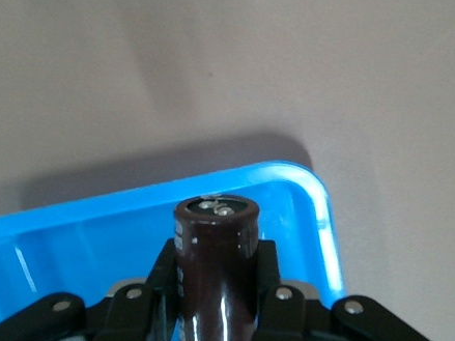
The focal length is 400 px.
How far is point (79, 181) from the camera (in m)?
0.298
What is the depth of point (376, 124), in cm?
29.2
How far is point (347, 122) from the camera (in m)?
0.291
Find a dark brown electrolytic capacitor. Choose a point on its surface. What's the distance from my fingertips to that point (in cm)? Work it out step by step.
Where the fingertips would meet: at (219, 276), depth ≈ 16.4 cm
Dark brown electrolytic capacitor: at (216, 235), depth ≈ 12.7 cm
Ahead = object depth - fingertip depth = 12.7 - 16.4 = -3.7 cm
Right of the fingertips ≈ 0.1 cm
Down from the fingertips ≈ -2.7 cm
Distance = sqrt(ahead^2 + right^2 + down^2) = sqrt((-3.7)^2 + 0.1^2 + (-2.7)^2) = 4.6 cm
